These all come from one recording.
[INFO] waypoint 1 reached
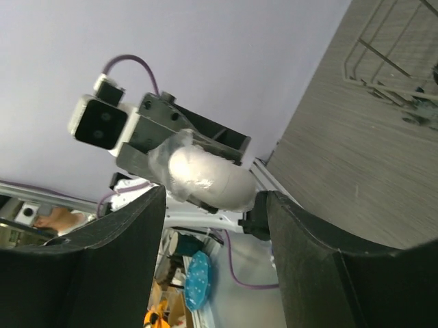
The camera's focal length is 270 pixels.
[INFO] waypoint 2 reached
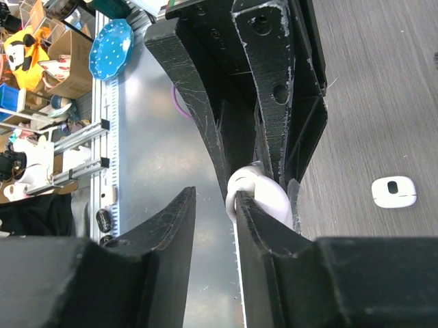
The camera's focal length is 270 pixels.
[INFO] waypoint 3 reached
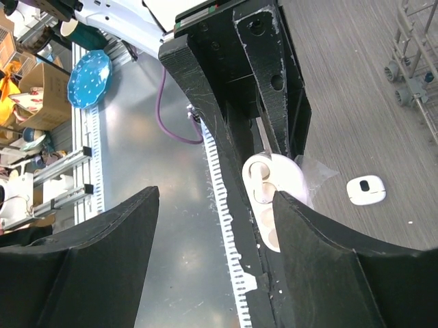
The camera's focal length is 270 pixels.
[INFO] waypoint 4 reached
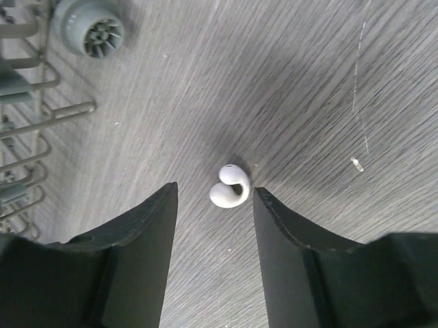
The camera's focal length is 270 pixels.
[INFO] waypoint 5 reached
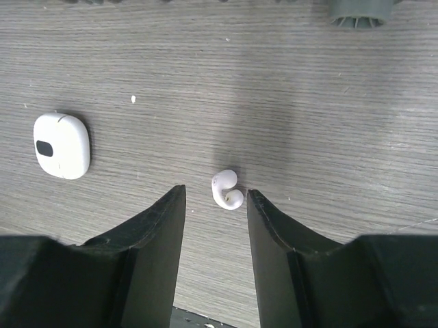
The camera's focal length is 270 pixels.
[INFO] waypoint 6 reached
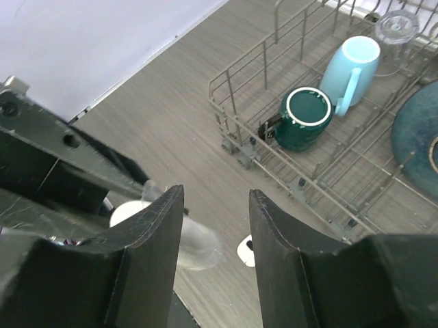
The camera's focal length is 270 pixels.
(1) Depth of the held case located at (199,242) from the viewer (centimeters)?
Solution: Approximately 15.8 centimeters
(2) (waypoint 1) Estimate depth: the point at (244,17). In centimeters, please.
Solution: Approximately 68.1 centimeters
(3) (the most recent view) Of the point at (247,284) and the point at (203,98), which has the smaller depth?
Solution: The point at (247,284)
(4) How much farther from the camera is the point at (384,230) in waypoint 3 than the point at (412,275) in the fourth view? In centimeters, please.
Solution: 38.2 centimeters
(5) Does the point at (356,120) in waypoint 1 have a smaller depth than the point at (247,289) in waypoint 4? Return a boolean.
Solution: False
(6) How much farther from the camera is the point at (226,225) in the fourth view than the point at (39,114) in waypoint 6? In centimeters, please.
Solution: 4.2 centimeters
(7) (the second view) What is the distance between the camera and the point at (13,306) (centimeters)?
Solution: Approximately 2.9 centimeters
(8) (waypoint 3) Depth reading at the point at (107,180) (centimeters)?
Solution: Approximately 73.6 centimeters
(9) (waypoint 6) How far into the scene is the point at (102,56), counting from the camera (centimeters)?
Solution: Approximately 67.7 centimeters
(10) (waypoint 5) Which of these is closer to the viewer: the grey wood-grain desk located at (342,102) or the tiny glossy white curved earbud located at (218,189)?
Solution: The grey wood-grain desk
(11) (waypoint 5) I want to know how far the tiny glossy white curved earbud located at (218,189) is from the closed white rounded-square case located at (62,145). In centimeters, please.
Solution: Approximately 12.7 centimeters
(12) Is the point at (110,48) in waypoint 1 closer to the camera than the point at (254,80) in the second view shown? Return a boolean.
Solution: False
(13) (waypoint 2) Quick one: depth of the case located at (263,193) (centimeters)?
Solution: Approximately 13.4 centimeters
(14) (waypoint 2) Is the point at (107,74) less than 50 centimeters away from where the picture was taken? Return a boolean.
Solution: False
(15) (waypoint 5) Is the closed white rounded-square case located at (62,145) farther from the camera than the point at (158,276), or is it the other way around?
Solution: The closed white rounded-square case located at (62,145)
